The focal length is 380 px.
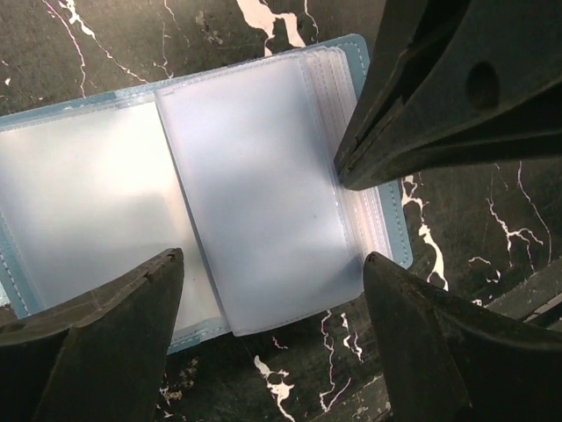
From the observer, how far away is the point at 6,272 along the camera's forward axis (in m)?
0.136

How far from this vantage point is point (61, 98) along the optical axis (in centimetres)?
13.7

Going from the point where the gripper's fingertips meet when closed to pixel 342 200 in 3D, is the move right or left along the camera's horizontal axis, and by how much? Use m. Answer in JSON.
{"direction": "right", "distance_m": 0.028}

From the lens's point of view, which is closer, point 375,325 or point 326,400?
point 375,325

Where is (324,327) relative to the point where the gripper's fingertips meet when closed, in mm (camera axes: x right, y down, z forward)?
(24, 35, 26)

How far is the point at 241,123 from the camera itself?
0.446 feet

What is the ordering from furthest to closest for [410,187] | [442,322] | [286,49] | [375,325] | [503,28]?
1. [410,187]
2. [286,49]
3. [375,325]
4. [442,322]
5. [503,28]

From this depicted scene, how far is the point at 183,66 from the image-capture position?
147 millimetres

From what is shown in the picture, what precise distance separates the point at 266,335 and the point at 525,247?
144 millimetres

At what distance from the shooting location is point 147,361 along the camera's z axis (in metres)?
0.109

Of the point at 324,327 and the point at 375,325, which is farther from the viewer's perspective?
the point at 324,327

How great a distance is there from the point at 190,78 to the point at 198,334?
0.102m

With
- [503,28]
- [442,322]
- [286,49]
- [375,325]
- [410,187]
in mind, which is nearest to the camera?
[503,28]

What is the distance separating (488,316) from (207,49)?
131 millimetres

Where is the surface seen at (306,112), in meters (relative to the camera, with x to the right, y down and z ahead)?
(0.009, -0.036, 0.140)

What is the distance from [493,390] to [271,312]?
98 mm

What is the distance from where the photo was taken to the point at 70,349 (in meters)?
0.069

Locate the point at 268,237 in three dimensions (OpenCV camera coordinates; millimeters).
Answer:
(-5, 10, 145)

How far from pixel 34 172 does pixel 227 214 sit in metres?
0.070

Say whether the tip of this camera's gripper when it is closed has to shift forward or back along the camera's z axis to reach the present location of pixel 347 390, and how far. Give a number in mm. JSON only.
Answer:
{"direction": "forward", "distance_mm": 33}

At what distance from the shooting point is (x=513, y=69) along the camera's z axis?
0.185 feet

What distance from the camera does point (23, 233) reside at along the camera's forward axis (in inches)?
5.34

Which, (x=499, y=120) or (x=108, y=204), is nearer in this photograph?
(x=499, y=120)

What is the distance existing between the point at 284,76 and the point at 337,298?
8.8cm

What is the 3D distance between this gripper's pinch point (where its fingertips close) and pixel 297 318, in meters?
0.027

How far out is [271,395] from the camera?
0.565 ft

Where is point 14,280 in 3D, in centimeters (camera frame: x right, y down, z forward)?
(-9.8, 2.6, 13.7)
